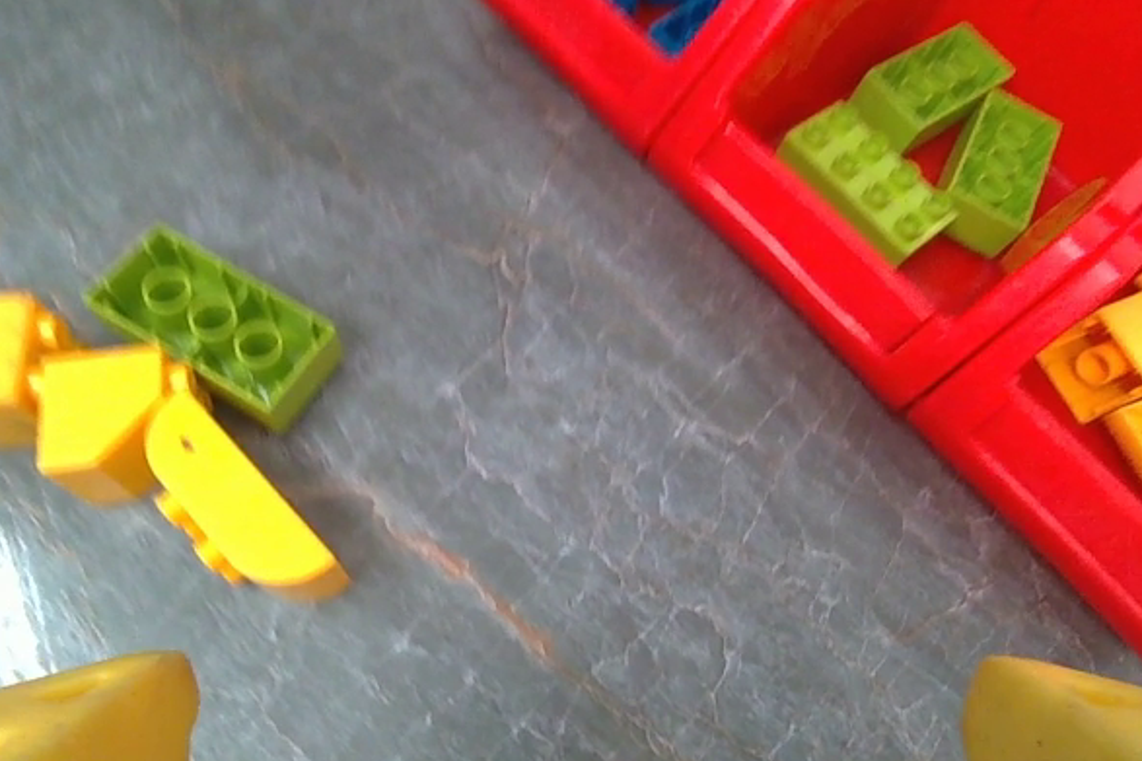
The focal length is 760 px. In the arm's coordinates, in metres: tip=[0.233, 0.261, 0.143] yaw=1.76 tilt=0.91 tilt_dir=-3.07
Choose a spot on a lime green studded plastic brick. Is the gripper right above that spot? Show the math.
Lime green studded plastic brick: pixel (255, 345)
Going straight down, the gripper lands at: (514, 734)
Gap right in the image ≈ -0.081 m
Gap up in the image ≈ 0.103 m
Image right, in the arm's axes = (cos(yaw), sin(yaw)) = (cos(1.76), sin(1.76)) = (-0.188, 0.982)
Image up, in the arm's axes = (-sin(yaw), cos(yaw)) = (-0.982, -0.188)
Move = gap right · image right + gap up · image up = -0.081 · (-0.188, 0.982) + 0.103 · (-0.982, -0.188) = (-0.086, -0.099) m
Goal = tip + move = (0.233, 0.261) + (-0.086, -0.099) = (0.147, 0.162) m
Distance to move = √((-0.086)² + (-0.099)²) = 0.131 m
Lined up (within 0.02 m)? 0.131 ≥ 0.02, so no
